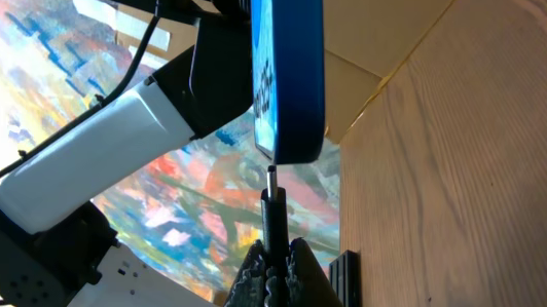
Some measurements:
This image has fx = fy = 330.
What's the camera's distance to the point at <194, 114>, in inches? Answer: Roughly 9.0 in
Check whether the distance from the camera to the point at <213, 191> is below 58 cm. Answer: No
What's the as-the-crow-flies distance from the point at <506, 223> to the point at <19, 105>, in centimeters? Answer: Roughly 124.4 cm
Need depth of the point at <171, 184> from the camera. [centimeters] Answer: Roughly 114.2 cm
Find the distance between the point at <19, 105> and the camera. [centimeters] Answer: Roughly 101.1 cm
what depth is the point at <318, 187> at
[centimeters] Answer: Roughly 102.7 cm
